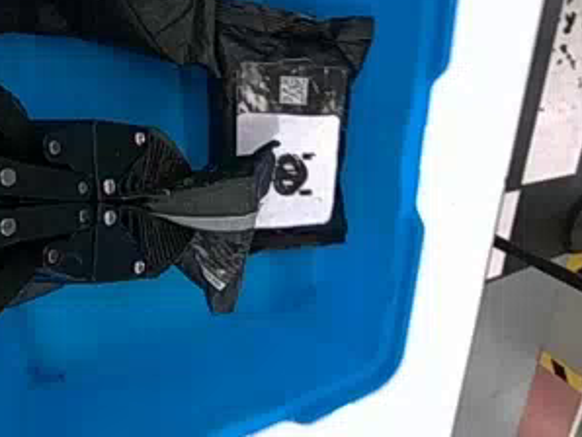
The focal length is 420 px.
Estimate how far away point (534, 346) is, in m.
2.36
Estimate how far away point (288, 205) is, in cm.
23.9
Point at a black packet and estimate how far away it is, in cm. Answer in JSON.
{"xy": [291, 55], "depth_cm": 21.2}
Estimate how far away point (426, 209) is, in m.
0.35
